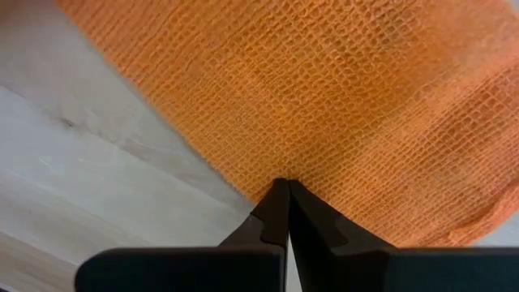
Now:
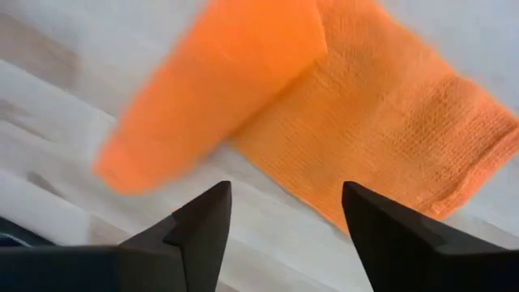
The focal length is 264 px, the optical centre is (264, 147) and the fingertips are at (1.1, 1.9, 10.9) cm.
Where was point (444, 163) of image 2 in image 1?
[474, 181]
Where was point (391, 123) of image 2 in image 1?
[415, 127]
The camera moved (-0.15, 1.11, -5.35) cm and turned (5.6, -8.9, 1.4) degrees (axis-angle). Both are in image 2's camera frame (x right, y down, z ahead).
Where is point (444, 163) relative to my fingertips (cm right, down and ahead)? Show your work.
Match in image 1: (474, 181)
Lens distortion: small
Without the rotation = (474, 181) rotated by (-5.6, 8.9, -1.4) degrees = (558, 209)
Disparity in x = 558 − 444 = 114 px
Pixels from centre = 558 − 264 = 294 px
Depth = (focal length × move right − pixels from centre × move ahead) / disparity = (264 × (-0.15) − 294 × (-5.35)) / 114 = (-39.6 − (-1572.9)) / 114 = 1533.3 / 114 = 13.4 cm
Right of the camera ≈ 9.3 cm
Down from the camera ≈ 0.8 cm
Offset = (right, down, depth) − fingertips = (9.3, 0.8, 13.4) − (1.1, 1.9, 10.9) = (8.2, -1.1, 2.5) cm
If I closed now, would that point be between the fingertips? no
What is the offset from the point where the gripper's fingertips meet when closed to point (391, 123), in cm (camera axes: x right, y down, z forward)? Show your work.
Match in image 1: (415, 127)
Lens distortion: small
Without the rotation = (415, 127) rotated by (-5.6, 8.9, -1.4) degrees = (474, 147)
Disparity in x = 474 − 391 = 83 px
Pixels from centre = 474 − 264 = 210 px
Depth = (focal length × move right − pixels from centre × move ahead) / disparity = (264 × (-0.15) − 210 × (-5.35)) / 83 = (-39.6 − (-1123.5)) / 83 = 1083.9 / 83 = 13.1 cm
Right of the camera = (x − centre x) × depth / focal length = (391 − 264) × 13.1 / 264 = 6.3 cm
Down from the camera = (y − centre y) × depth / focal length = (123 − 147) × 13.1 / 264 = -1.2 cm
Offset = (right, down, depth) − fingertips = (6.3, -1.2, 13.1) − (1.1, 1.9, 10.9) = (5.2, -3.1, 2.2) cm
If I closed now, would that point be between the fingertips? no
